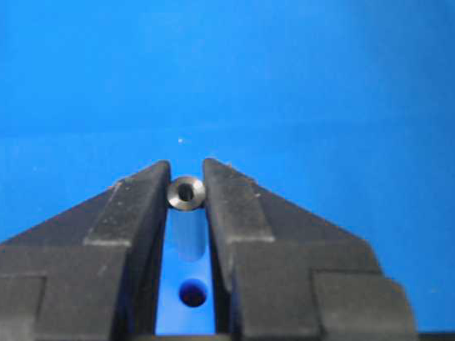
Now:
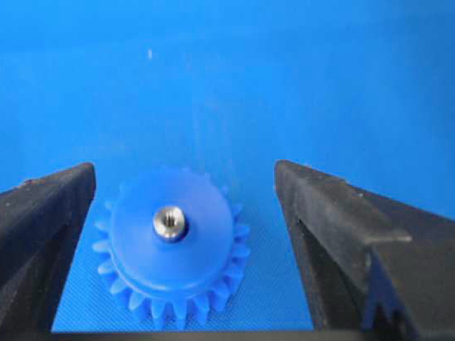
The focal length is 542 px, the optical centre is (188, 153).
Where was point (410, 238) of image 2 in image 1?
on the gripper
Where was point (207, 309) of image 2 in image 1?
out of view
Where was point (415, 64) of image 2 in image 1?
[410, 153]
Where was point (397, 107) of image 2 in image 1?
[393, 191]
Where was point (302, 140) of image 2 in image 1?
hidden
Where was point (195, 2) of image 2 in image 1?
[218, 89]
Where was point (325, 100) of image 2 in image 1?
[330, 182]
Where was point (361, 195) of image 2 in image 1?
on the gripper
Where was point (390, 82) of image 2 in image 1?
[388, 168]
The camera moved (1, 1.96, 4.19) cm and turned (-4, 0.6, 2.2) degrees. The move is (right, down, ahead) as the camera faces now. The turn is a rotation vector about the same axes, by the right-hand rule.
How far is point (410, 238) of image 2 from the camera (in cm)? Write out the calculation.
Same point in image 1: it moves with the camera, so can't triangulate
Depth ≈ 8.9 cm
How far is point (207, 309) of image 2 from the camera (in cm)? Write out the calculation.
Same point in image 1: out of view, so can't triangulate
Depth ≈ 21.2 cm
